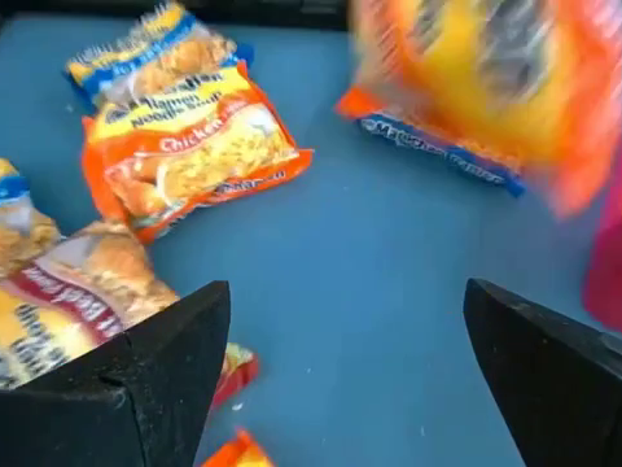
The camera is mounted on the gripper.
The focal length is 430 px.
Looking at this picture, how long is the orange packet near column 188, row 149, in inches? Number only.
5.2
